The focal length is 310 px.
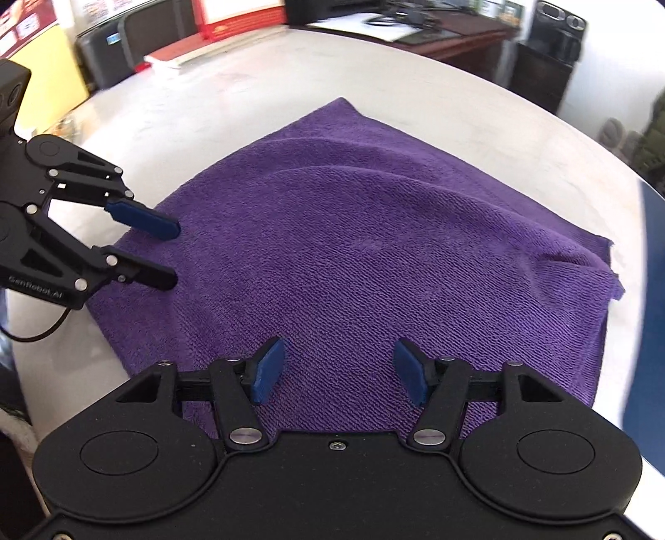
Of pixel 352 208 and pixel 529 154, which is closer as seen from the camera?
pixel 352 208

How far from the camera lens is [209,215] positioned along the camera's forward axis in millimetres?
202

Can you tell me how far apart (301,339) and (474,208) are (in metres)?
0.132

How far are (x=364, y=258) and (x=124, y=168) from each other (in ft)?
0.952

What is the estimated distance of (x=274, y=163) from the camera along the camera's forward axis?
22.7cm

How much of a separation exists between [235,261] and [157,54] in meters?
0.622

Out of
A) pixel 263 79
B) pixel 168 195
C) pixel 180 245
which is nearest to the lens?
pixel 180 245

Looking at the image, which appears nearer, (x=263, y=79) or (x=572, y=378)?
(x=572, y=378)

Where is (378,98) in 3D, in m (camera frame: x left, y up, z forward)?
(-0.049, 0.209, 0.329)

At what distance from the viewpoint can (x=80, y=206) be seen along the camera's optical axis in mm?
243

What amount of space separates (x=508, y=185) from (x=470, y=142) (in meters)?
0.070

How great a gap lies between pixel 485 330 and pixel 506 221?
0.244 feet

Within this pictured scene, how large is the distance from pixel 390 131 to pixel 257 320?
222 mm

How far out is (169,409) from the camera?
2.38 inches

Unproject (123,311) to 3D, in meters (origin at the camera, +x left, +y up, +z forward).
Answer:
(0.131, -0.024, 0.156)

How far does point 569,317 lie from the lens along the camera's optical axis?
0.149 meters

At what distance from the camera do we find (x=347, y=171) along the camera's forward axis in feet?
0.667

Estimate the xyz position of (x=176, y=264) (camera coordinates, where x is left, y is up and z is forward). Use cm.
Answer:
(10.1, 0.5, 17.6)

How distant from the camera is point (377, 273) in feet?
0.563

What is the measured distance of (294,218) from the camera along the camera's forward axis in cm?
19.1

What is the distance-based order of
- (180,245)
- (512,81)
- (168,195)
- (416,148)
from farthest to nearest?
(512,81), (416,148), (168,195), (180,245)

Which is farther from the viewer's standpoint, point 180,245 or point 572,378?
point 180,245

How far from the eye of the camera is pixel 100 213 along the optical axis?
23.3 centimetres
